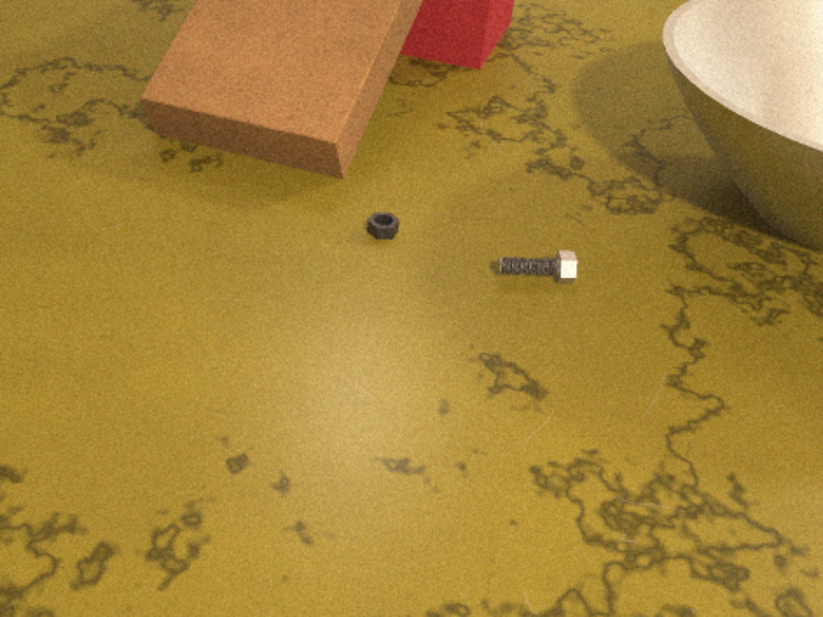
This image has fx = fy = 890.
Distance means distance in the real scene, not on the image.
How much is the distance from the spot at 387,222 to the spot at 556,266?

6.1 cm

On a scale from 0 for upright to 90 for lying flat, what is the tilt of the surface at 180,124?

24°

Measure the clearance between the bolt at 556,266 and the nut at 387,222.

3.8 cm

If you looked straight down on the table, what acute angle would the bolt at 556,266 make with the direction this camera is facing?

83°

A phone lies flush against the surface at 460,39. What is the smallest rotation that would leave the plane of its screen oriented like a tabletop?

90°

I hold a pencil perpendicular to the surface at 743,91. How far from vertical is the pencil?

48°

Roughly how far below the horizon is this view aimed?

40°

